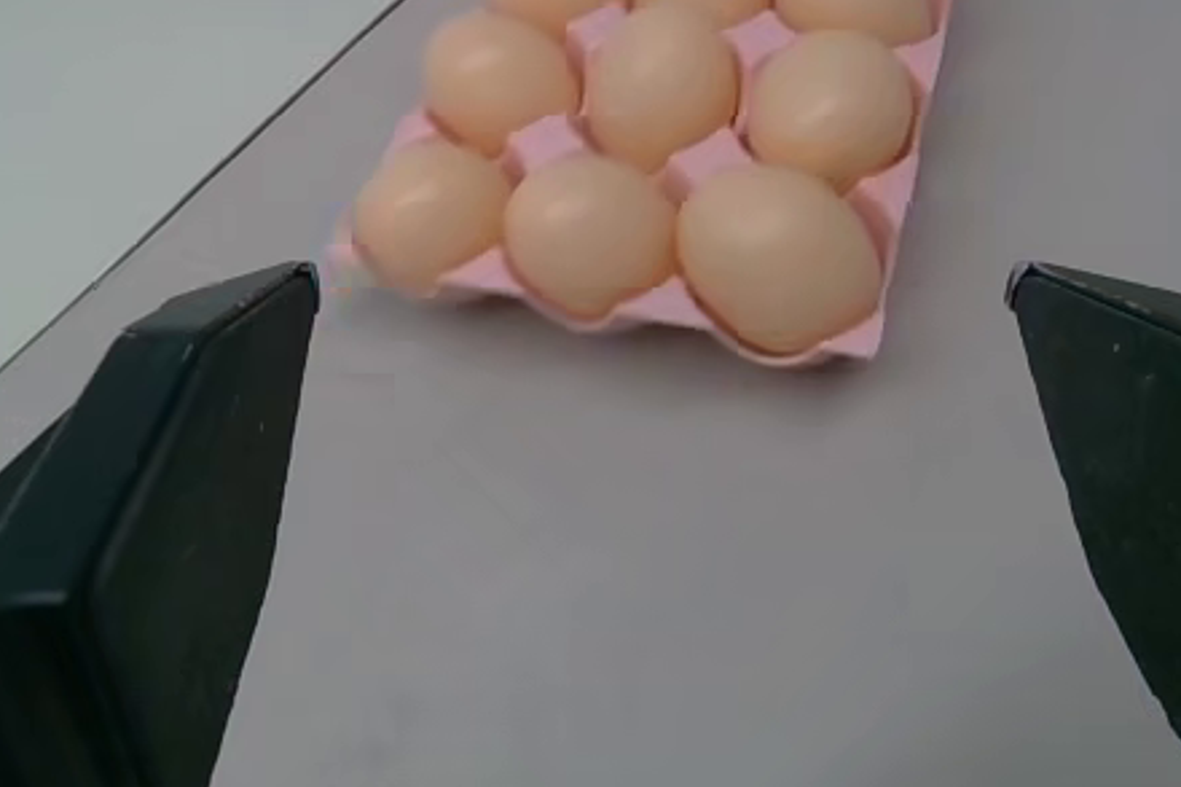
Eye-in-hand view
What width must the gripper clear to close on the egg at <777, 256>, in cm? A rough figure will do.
4 cm.
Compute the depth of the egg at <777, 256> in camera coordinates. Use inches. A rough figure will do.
9 in.
